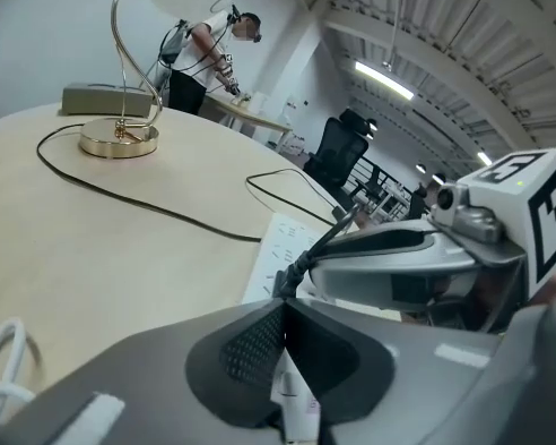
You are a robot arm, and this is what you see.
From where the picture was taken, the point at (338, 133) is about 4 feet away.
From where the picture was taken, the point at (372, 146) is about 14 feet away.
The actual distance between the point at (358, 287) and the point at (389, 126) is close to 18 feet.
In this photo, of the black plug at pixel (294, 276) and the white power strip at pixel (279, 253), the one closer to the camera is the black plug.
